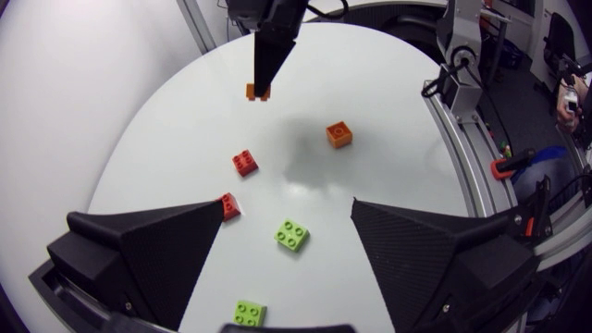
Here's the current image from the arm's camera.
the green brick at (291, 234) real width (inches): 1.4
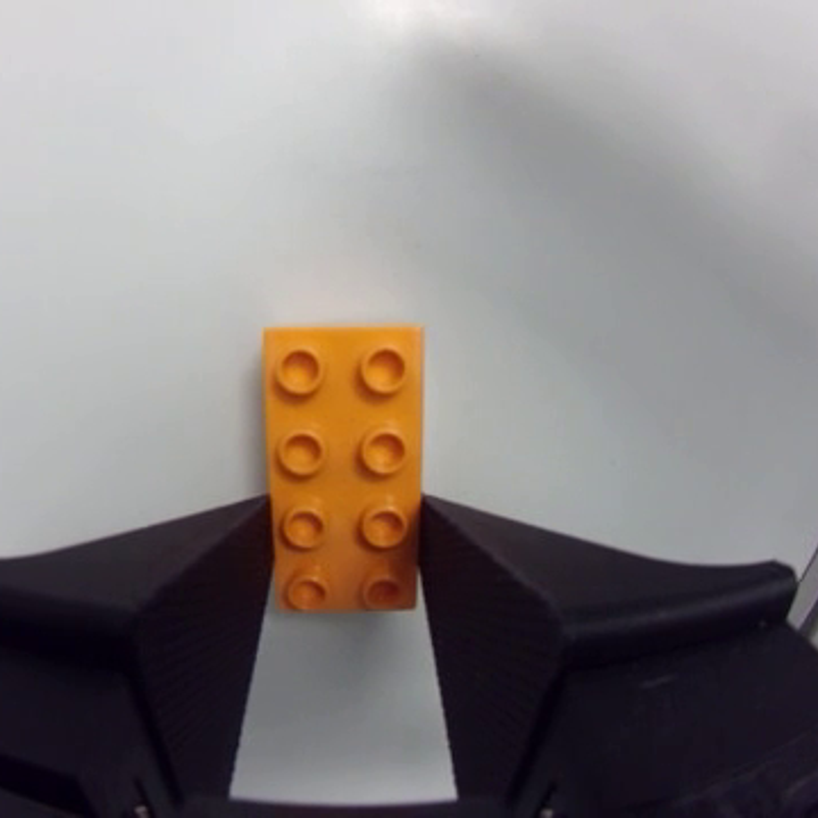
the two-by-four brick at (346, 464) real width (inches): 1.2
